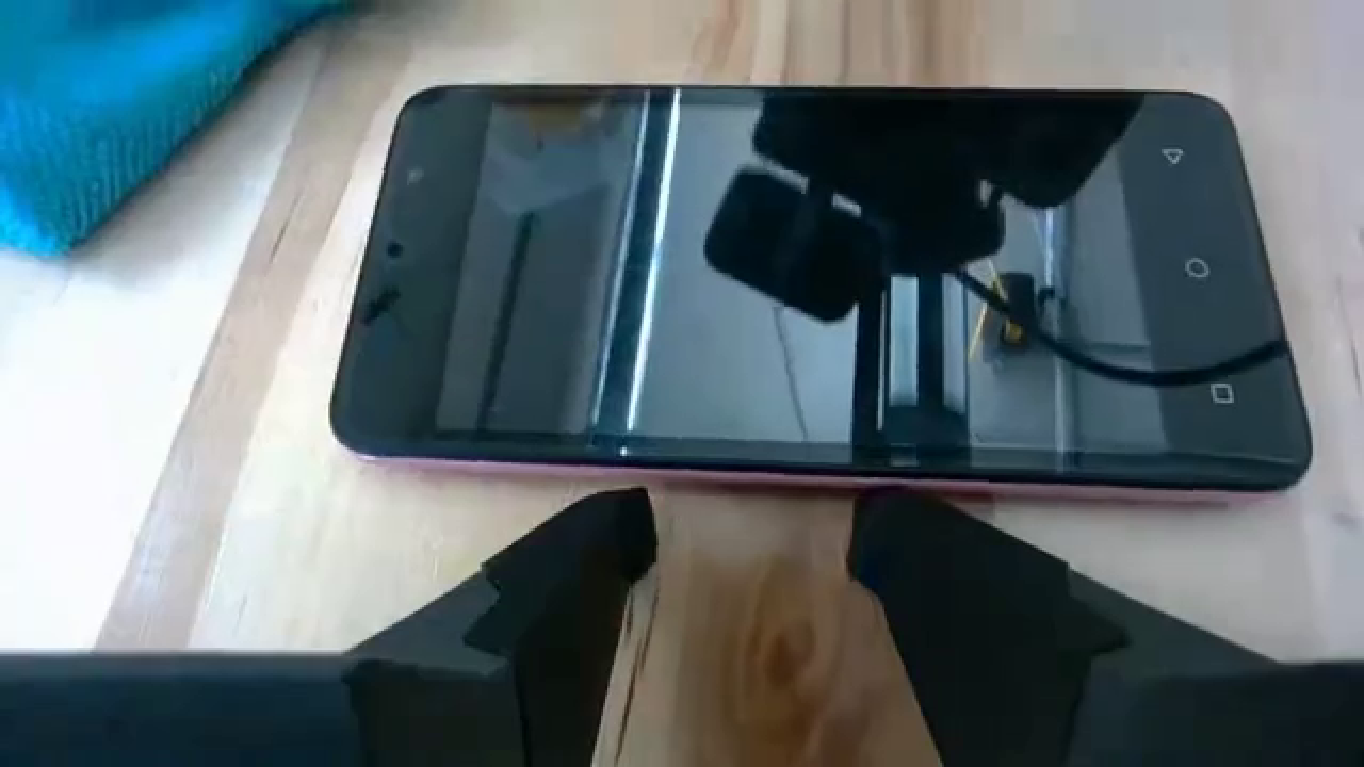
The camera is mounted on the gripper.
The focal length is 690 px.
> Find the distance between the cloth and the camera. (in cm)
13.0 cm or so.
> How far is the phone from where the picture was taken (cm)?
Somewhere near 10.7 cm.
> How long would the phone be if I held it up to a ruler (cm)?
Around 14.2 cm, longest side.
